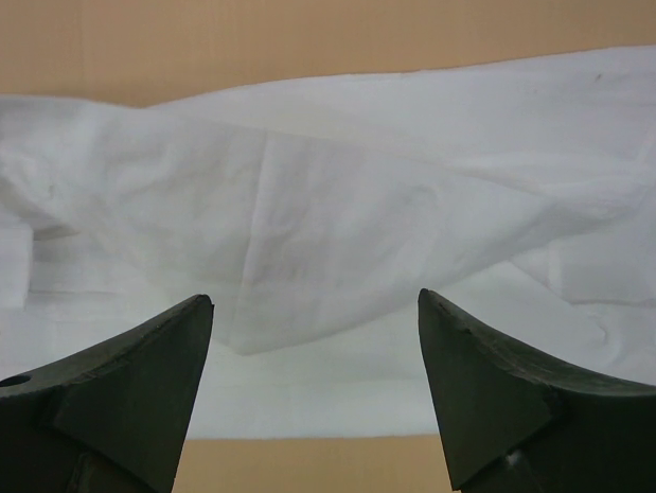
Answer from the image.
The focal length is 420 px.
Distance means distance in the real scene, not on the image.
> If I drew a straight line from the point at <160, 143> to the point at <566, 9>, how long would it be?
11.9 inches
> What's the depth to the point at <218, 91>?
12.4 inches
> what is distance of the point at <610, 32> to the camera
10.6 inches
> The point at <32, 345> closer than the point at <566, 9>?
No
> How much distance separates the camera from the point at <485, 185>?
11.0 inches
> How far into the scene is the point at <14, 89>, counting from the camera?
13.9 inches
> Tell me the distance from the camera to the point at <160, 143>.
12.7 inches
